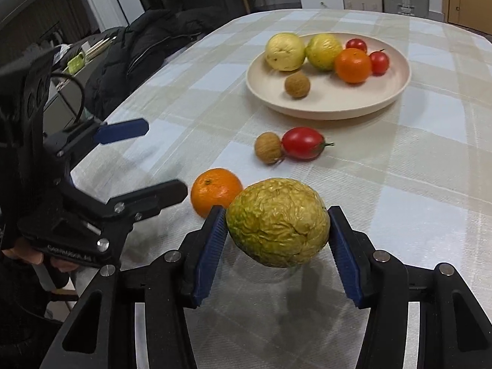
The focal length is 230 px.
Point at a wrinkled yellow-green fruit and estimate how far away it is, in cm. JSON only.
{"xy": [279, 220], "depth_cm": 9.3}
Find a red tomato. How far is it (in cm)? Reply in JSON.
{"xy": [303, 144], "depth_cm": 19.0}
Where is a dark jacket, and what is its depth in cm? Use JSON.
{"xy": [141, 49], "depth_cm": 65.9}
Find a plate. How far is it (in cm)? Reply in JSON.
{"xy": [331, 98], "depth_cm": 24.9}
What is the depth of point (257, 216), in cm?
9.6
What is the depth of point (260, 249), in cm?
9.4
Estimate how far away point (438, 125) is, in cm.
19.4
